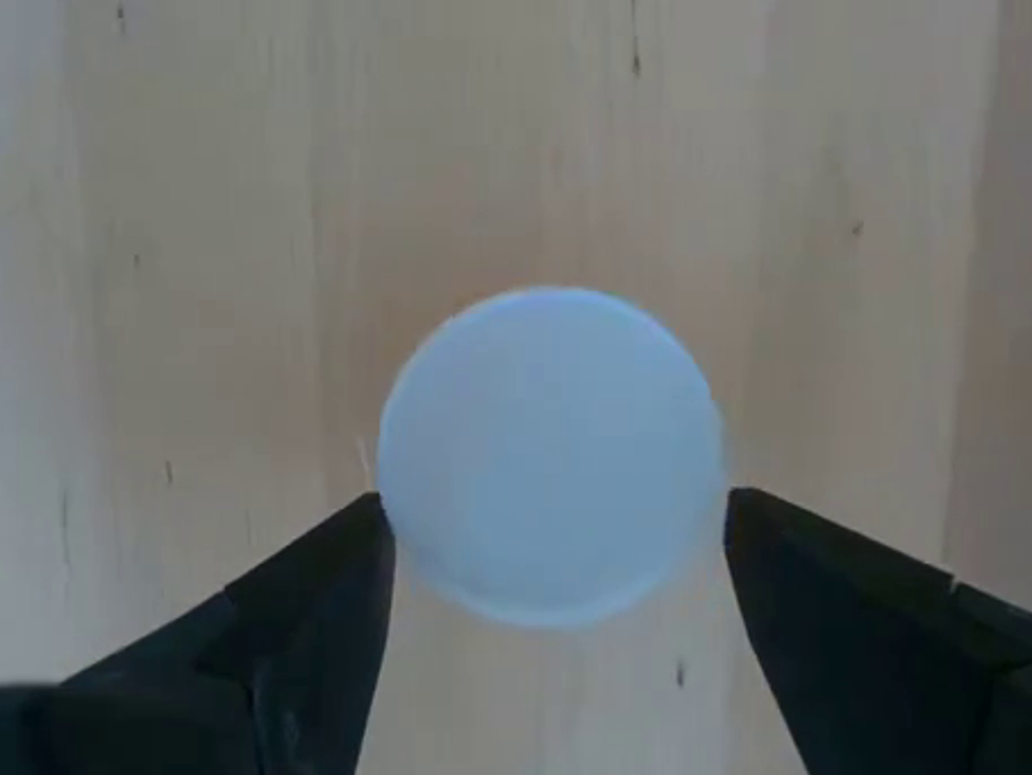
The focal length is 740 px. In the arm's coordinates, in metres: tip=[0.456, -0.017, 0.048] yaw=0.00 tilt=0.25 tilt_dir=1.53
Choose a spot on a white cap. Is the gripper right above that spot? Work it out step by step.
White cap: at (551, 469)
Going straight down, the gripper lands at: (558, 529)
Offset right in the picture ≈ -0.002 m
Offset up in the picture ≈ 0.012 m
Picture right, in the arm's axes = (cos(yaw), sin(yaw)) = (cos(0.00), sin(0.00)) = (1.000, 0.000)
Picture up, in the arm's axes = (-sin(yaw), cos(yaw)) = (0.000, 1.000)
Move = offset right × picture right + offset up × picture up = -0.002 × (1.000, 0.000) + 0.012 × (0.000, 1.000) = (-0.002, 0.012) m
Goal = tip + move = (0.456, -0.017) + (-0.002, 0.012) = (0.454, -0.005) m
Distance to move = √((-0.002)² + 0.012²) = 0.012 m
Lined up (within 0.02 m)? 0.012 < 0.02, so yes
